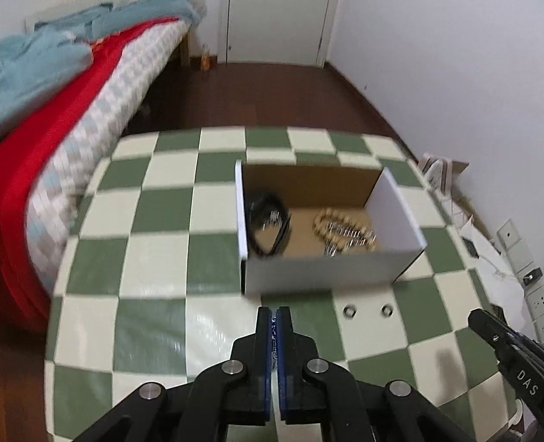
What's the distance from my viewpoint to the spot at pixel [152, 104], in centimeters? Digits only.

133.6

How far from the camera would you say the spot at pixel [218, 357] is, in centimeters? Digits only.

20.6

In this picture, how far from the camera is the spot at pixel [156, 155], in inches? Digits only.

14.6

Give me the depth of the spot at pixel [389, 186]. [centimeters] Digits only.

28.1

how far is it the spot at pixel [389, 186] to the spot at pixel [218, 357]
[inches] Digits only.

10.0

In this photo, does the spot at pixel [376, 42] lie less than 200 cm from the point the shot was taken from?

yes

